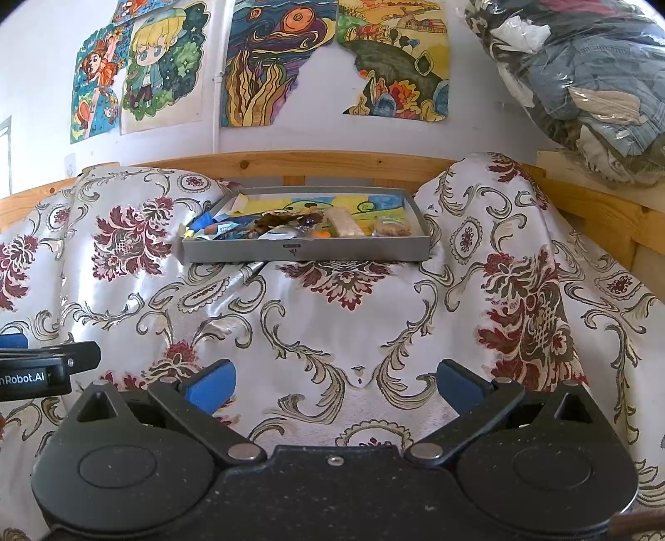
Given 60 cm, is the grey tray @ 308,251 nearer the camera than that? -> yes
Work out how far the patterned cloth @ 332,333 is from the camera's viewpoint. -> 34.1 cm
Need the closer of the wooden rail @ 316,162 and point 273,375 to the camera. -> point 273,375
